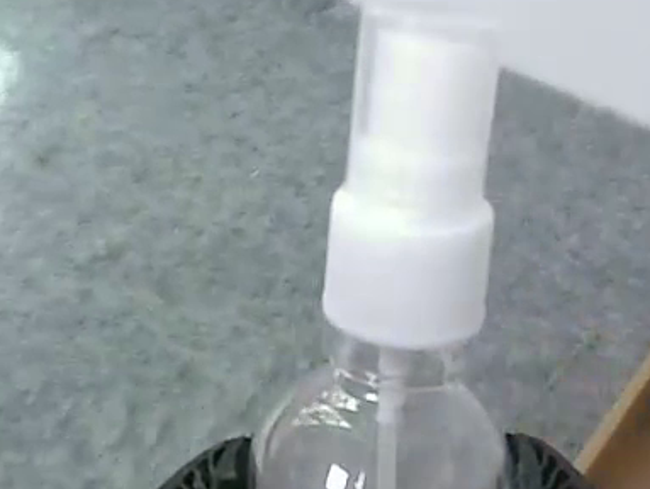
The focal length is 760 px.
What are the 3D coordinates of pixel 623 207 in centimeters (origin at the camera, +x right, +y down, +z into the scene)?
(14.6, -1.8, 36.6)

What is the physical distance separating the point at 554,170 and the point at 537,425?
0.143 metres

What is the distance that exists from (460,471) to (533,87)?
0.355m

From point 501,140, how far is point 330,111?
0.093m

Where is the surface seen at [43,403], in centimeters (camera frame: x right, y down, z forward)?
(-11.2, 6.4, 31.9)

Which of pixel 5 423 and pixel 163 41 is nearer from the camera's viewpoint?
pixel 5 423

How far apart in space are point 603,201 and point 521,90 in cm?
8.9

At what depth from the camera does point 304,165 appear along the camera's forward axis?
39.2 centimetres

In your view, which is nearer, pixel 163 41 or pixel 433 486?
pixel 433 486

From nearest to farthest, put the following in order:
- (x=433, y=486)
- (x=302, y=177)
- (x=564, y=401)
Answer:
(x=433, y=486) < (x=564, y=401) < (x=302, y=177)

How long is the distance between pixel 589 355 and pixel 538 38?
7.42 inches

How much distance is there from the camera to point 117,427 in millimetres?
310

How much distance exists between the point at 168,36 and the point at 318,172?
0.450ft

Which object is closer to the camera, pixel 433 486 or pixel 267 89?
pixel 433 486

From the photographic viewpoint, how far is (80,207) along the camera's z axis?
38.2cm

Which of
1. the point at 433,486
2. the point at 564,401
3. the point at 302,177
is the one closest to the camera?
the point at 433,486

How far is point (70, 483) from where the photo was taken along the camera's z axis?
0.977 feet

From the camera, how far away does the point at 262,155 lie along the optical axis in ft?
1.305

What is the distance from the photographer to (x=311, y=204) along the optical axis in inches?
14.78

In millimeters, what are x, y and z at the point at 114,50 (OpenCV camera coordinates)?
(-116, -107, 453)

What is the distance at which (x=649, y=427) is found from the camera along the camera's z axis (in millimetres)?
293

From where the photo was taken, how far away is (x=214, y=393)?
0.316 meters

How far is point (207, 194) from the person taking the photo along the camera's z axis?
1.256 feet
